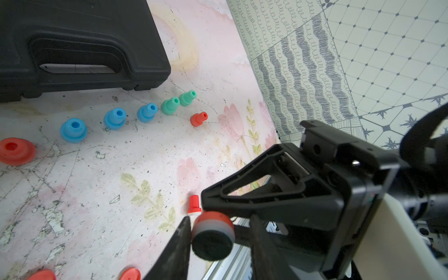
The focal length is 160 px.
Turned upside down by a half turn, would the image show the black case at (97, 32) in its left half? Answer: no
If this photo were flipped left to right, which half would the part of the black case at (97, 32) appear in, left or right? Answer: right
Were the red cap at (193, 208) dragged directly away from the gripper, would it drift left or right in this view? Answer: left
